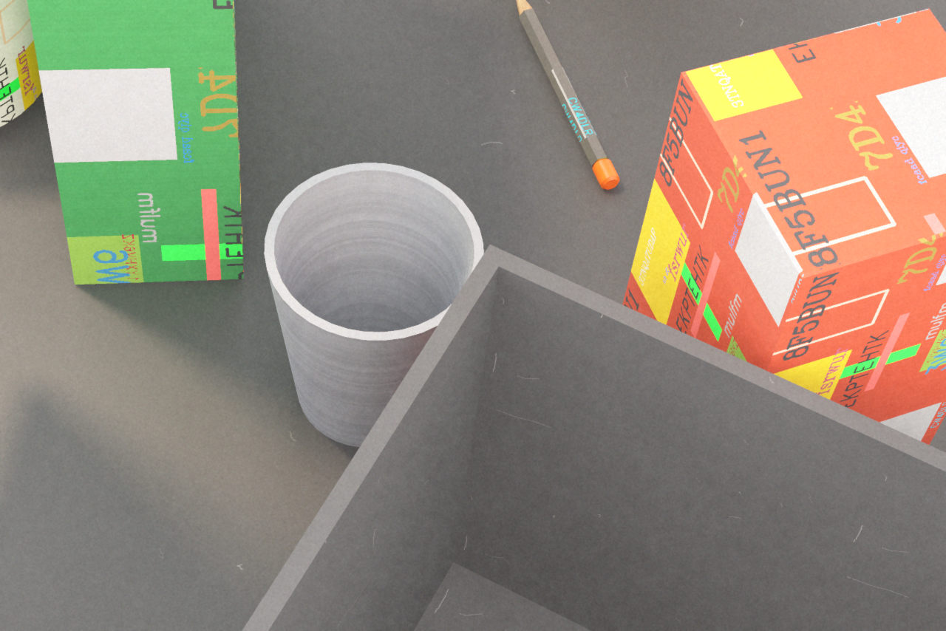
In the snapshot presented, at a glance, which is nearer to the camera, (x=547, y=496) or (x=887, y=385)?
(x=887, y=385)

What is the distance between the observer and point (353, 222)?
0.625 meters

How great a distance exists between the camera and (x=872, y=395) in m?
0.521

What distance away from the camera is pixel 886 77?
48.6 centimetres

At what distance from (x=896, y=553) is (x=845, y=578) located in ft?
0.081

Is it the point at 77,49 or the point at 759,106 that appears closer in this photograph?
the point at 759,106

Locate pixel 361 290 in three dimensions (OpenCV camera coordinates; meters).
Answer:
(-0.038, -0.009, 0.651)

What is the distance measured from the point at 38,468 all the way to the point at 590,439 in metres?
0.208

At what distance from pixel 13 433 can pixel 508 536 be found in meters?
0.175

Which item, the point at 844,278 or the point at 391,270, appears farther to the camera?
the point at 391,270

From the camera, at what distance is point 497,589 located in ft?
2.023

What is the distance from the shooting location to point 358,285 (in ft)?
2.130

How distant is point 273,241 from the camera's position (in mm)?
590

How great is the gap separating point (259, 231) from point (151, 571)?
0.141m

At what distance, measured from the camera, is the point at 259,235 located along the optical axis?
692mm

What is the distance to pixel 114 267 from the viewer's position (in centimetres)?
66.7

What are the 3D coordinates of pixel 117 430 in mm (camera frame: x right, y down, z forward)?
(-120, 39, 642)
